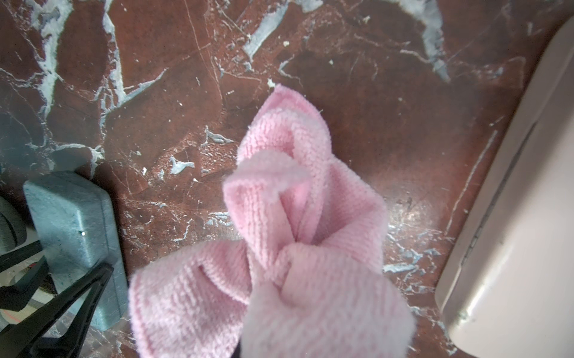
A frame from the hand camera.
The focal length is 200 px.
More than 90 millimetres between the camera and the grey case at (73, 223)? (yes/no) Yes.
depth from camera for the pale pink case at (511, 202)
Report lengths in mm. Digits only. 92
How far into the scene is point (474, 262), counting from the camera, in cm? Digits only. 10.8
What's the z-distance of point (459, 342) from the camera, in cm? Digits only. 11.6
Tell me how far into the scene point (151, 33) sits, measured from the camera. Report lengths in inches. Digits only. 5.4
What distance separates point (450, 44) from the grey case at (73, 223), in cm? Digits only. 29.0
